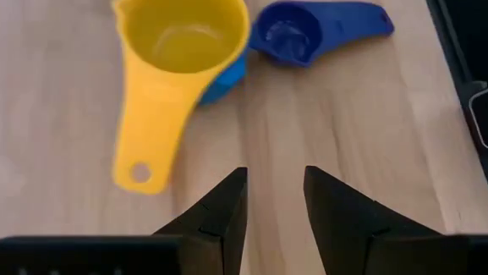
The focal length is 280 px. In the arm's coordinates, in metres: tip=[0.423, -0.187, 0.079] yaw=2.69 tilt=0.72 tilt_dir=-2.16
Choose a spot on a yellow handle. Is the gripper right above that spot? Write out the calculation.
Yellow handle: pixel (162, 93)
Spot straight below the gripper: (254, 204)
Gap right in the picture ≈ -0.056 m
Gap up in the picture ≈ 0.052 m
Picture right, in the arm's axes = (cos(yaw), sin(yaw)) = (cos(2.69), sin(2.69)) = (-0.900, 0.436)
Picture up, in the arm's axes = (-sin(yaw), cos(yaw)) = (-0.436, -0.900)
Move = gap right · picture right + gap up · picture up = -0.056 · (-0.900, 0.436) + 0.052 · (-0.436, -0.900) = (0.028, -0.071) m
New position = tip + move = (0.423, -0.187) + (0.028, -0.071) = (0.451, -0.258) m
Length of the move = √(0.028² + (-0.071)²) = 0.076 m
Lined up (within 0.02 m)? 0.076 ≥ 0.02, so no
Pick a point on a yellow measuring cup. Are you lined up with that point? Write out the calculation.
Yellow measuring cup: pixel (183, 25)
Spot straight below the gripper: (254, 204)
Gap right in the picture ≈ -0.053 m
Gap up in the picture ≈ 0.116 m
Picture right, in the arm's axes = (cos(yaw), sin(yaw)) = (cos(2.69), sin(2.69)) = (-0.900, 0.436)
Picture up, in the arm's axes = (-sin(yaw), cos(yaw)) = (-0.436, -0.900)
Move = gap right · picture right + gap up · picture up = -0.053 · (-0.900, 0.436) + 0.116 · (-0.436, -0.900) = (-0.003, -0.128) m
New position = tip + move = (0.423, -0.187) + (-0.003, -0.128) = (0.420, -0.315) m
Length of the move = √((-0.003)² + (-0.128)²) = 0.128 m
Lined up (within 0.02 m)? 0.128 ≥ 0.02, so no
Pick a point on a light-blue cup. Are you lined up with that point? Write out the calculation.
Light-blue cup: pixel (232, 75)
Spot straight below the gripper: (254, 204)
Gap right in the picture ≈ -0.019 m
Gap up in the picture ≈ 0.071 m
Picture right, in the arm's axes = (cos(yaw), sin(yaw)) = (cos(2.69), sin(2.69)) = (-0.900, 0.436)
Picture up, in the arm's axes = (-sin(yaw), cos(yaw)) = (-0.436, -0.900)
Move = gap right · picture right + gap up · picture up = -0.019 · (-0.900, 0.436) + 0.071 · (-0.436, -0.900) = (-0.014, -0.072) m
New position = tip + move = (0.423, -0.187) + (-0.014, -0.072) = (0.409, -0.259) m
Length of the move = √((-0.014)² + (-0.072)²) = 0.073 m
Lined up (within 0.02 m)? 0.073 ≥ 0.02, so no
